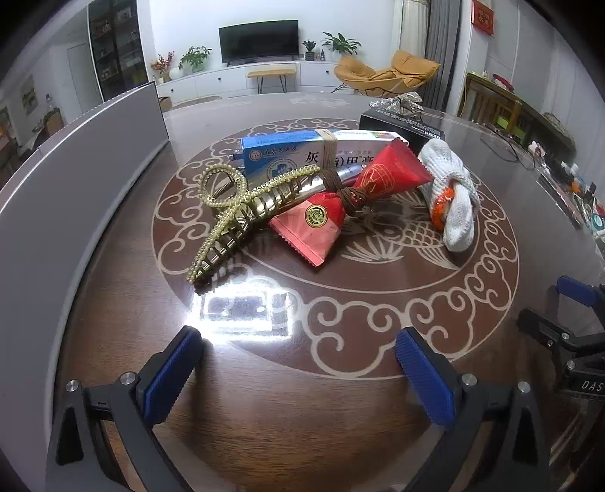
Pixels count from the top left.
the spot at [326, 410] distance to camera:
4.4in.
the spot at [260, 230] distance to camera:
7.4in.
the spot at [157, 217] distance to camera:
8.2in.
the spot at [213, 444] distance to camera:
3.9in.
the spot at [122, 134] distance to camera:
7.4in.
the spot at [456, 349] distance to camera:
5.0in.
